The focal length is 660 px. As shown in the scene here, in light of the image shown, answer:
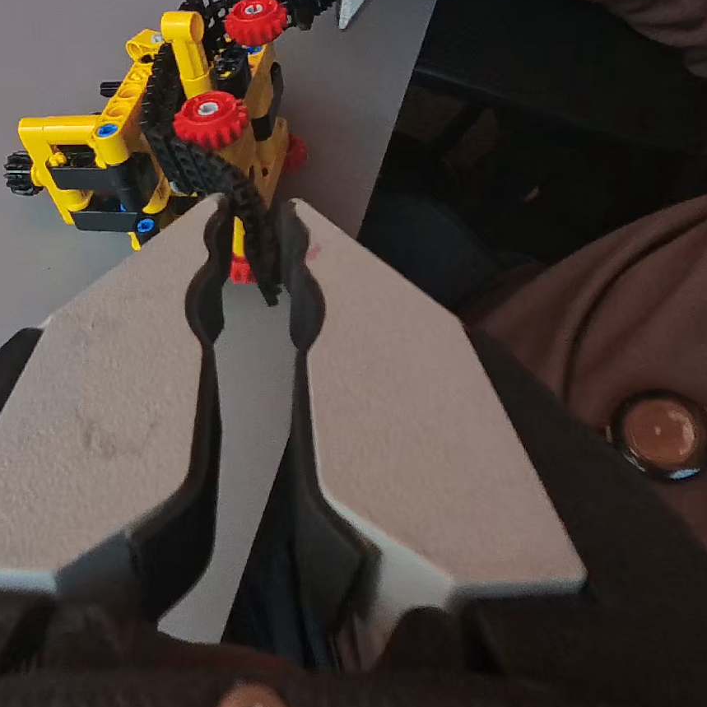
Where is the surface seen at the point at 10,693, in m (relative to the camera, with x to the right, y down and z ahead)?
(-0.027, 0.026, 0.052)

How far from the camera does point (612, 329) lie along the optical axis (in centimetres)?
28.9

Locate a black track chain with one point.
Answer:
[197,159]

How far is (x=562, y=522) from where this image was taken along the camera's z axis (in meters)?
0.076

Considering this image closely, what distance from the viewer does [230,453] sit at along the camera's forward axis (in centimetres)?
20.0

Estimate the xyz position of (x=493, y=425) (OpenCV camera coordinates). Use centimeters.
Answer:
(1.6, 0.8, 8.5)

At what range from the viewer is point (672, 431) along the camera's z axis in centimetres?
24.6

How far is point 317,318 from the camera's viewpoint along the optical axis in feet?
0.326

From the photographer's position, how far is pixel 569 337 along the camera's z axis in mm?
290

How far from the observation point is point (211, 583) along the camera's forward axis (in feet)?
0.617

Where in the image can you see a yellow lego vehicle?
(68, 141)

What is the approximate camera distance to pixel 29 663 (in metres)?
0.061
